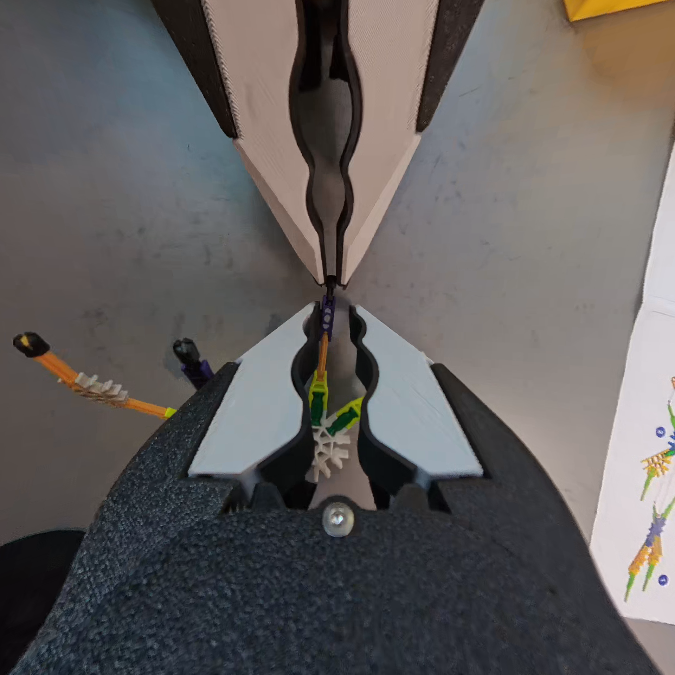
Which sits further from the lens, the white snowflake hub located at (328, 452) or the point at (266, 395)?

the white snowflake hub located at (328, 452)

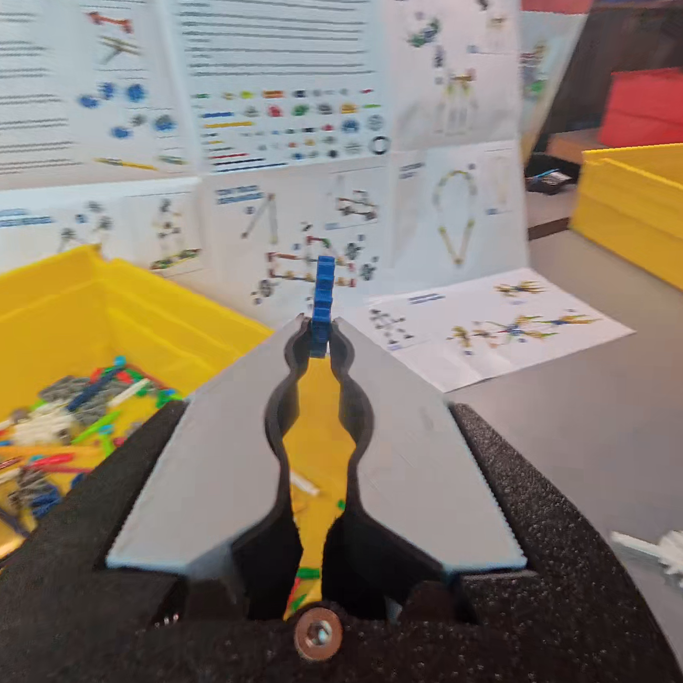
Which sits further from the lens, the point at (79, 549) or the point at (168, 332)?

the point at (168, 332)

